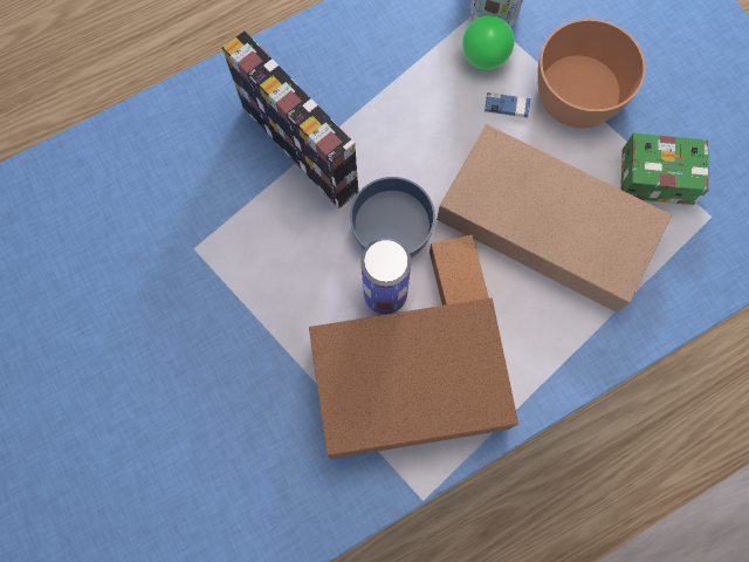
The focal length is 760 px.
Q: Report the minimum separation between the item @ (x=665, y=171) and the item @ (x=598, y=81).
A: 33 millimetres
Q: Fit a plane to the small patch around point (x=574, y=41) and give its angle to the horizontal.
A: 79°
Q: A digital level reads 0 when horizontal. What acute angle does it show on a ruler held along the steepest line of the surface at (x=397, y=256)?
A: 0°
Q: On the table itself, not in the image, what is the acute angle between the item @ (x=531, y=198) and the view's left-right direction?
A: 29°
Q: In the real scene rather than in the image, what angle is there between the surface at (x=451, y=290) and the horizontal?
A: 1°
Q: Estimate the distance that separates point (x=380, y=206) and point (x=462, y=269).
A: 137 millimetres
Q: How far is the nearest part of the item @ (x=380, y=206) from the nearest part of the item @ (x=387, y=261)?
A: 10 millimetres
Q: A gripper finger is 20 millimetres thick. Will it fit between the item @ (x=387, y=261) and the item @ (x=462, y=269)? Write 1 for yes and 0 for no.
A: 1
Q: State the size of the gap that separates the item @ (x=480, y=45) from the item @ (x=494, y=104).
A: 29 millimetres
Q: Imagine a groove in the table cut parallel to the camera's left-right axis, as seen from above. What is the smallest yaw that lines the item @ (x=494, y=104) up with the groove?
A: 9°
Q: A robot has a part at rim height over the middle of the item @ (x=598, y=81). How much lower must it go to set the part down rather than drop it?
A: 62 millimetres
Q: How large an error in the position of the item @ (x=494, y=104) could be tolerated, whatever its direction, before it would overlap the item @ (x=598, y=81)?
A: 12 millimetres
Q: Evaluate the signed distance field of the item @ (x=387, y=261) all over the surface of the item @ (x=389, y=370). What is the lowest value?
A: 15 millimetres
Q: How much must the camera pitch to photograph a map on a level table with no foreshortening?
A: 16°
